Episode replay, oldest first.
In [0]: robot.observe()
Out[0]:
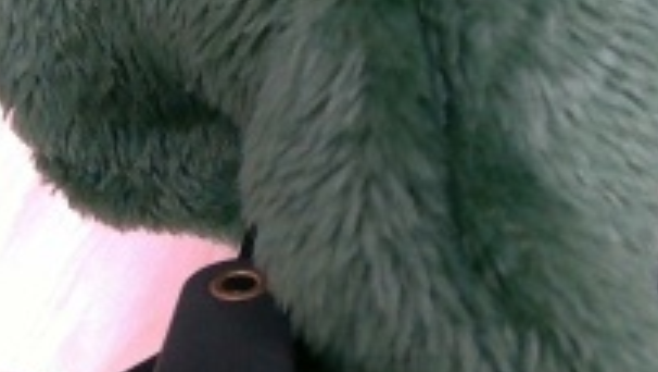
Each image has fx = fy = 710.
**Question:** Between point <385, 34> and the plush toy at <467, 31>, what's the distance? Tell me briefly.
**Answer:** Around 0.008 metres, point to point.

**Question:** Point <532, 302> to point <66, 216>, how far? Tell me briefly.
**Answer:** Around 0.189 metres, point to point.

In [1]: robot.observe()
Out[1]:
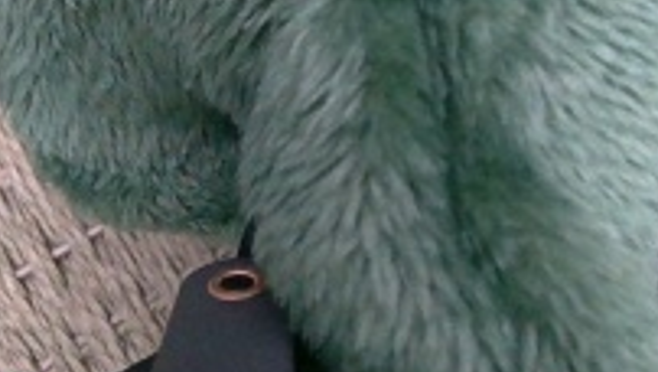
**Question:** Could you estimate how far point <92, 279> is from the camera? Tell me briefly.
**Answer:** About 0.196 metres from the camera.

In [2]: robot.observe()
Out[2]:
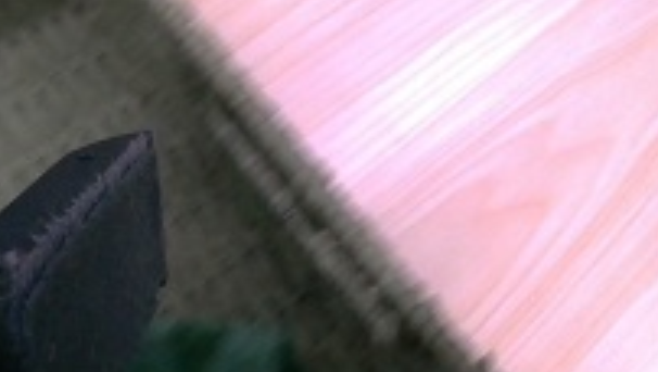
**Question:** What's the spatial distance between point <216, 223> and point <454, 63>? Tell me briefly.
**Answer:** Best guess: 0.119 metres.

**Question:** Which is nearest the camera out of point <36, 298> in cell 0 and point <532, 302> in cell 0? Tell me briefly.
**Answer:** Point <532, 302> in cell 0.

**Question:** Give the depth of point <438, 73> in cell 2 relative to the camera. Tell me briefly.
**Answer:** Around 0.293 metres.

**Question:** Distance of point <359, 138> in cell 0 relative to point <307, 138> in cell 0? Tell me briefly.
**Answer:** 0.006 metres or so.

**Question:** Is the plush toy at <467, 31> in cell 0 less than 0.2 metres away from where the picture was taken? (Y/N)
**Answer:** Y

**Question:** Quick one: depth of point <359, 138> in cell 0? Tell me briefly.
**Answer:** 0.069 metres, roughly.

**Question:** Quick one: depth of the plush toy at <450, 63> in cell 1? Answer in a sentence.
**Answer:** Its depth is about 0.069 metres.

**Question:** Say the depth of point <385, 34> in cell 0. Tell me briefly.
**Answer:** Around 0.068 metres.

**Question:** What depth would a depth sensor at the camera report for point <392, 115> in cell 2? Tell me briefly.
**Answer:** Approximately 0.286 metres.

